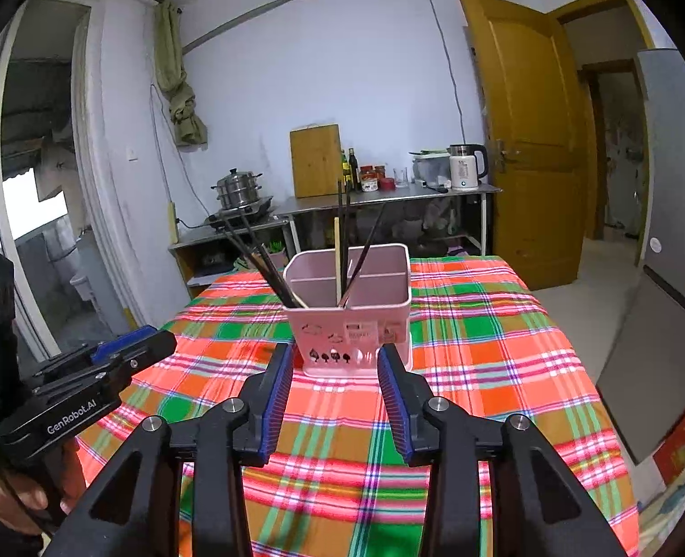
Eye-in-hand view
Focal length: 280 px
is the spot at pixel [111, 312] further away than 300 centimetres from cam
No.
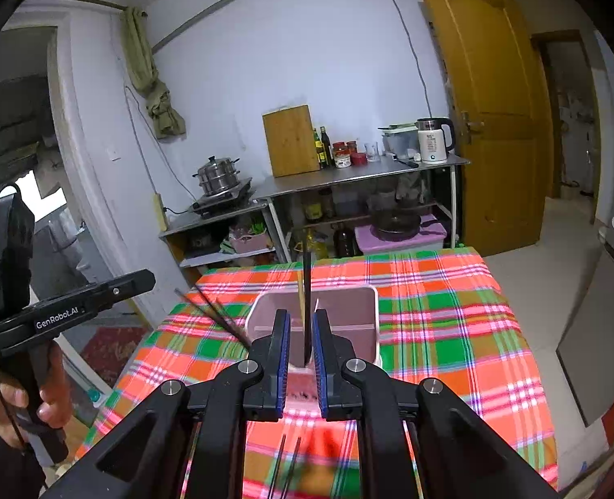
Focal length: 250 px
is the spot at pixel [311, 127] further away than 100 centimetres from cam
Yes.
